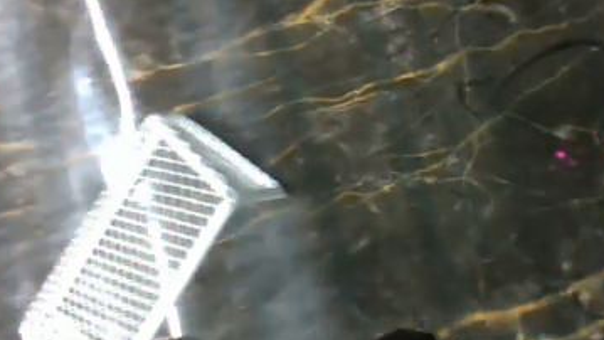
I'd like the distance from the camera to the surface at (416,224).
34.8 cm
Given 10 cm, is the surface at (190,280) nearer the camera than that? Return a boolean.
false
What distance separates the surface at (147,313) from the camera?
32.4 cm
From this vantage point, how far off is the surface at (100,297)?
32.1 cm
Distance of the surface at (288,300) from camera < 20 cm? Return a boolean.
false
Where along the depth axis is the surface at (233,47), counting from the camera?
33.1 cm
What's the range from the camera to the surface at (562,53)?
36.1 cm
